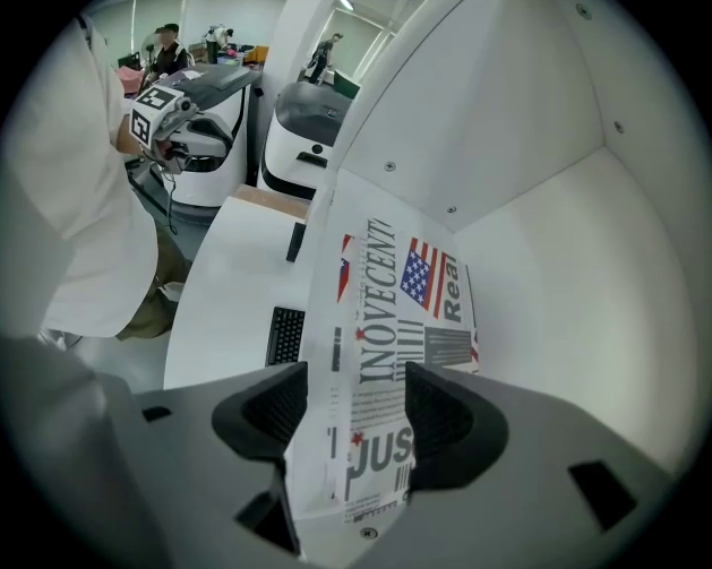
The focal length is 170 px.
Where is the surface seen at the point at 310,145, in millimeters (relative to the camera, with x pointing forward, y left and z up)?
(642, 208, 640)

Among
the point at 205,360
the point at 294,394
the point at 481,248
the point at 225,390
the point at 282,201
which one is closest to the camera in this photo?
the point at 225,390

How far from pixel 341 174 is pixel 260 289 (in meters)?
0.525

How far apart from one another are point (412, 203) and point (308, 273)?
0.408 m

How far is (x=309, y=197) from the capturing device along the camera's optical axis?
0.900 meters

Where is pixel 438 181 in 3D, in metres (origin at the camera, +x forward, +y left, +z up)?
(0.198, -0.112, 0.140)

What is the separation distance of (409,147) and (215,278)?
68.0 cm

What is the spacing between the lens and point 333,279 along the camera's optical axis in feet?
0.502

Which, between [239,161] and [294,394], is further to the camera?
[239,161]

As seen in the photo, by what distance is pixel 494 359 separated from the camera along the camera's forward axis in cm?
17.9

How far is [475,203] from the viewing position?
0.709 ft

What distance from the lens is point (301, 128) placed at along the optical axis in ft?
1.861

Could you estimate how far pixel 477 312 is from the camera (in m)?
0.220

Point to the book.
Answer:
(386, 305)

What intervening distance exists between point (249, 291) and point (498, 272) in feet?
2.247

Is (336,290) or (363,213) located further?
(363,213)

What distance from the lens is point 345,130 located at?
6.26 inches

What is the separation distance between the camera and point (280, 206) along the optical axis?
0.722m
